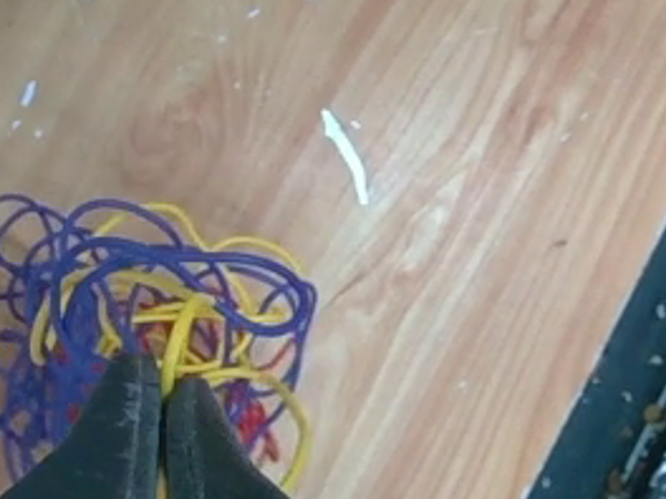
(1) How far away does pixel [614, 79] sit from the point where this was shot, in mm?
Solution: 396 millimetres
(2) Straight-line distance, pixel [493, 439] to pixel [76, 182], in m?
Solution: 0.164 metres
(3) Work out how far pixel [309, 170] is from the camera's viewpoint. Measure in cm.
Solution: 36.6 centimetres
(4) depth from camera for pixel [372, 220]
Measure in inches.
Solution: 14.6 inches
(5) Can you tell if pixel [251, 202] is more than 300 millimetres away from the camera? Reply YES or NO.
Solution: YES
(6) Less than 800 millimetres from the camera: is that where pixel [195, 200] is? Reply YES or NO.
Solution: YES
